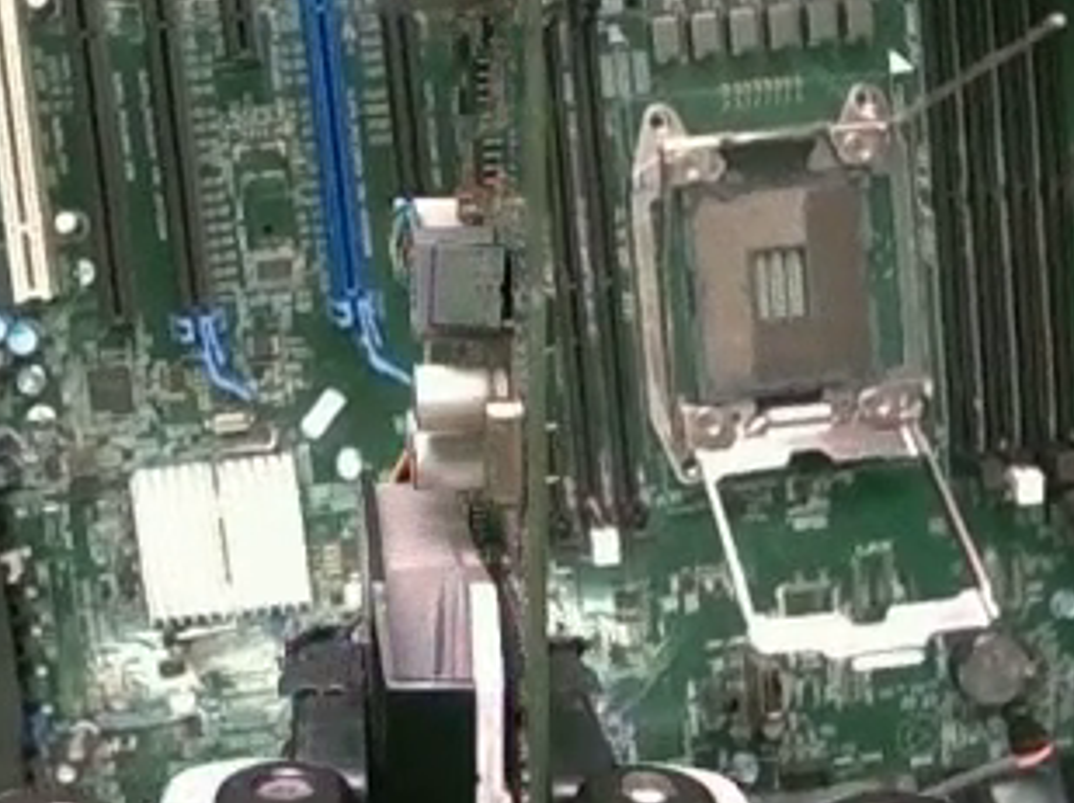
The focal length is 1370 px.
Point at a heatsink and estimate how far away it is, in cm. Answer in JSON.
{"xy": [217, 519], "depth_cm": 36.9}
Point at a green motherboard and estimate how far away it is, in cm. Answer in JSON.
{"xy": [179, 126], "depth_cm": 35.8}
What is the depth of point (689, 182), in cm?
36.3
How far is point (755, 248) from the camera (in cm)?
36.9
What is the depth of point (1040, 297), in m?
0.373
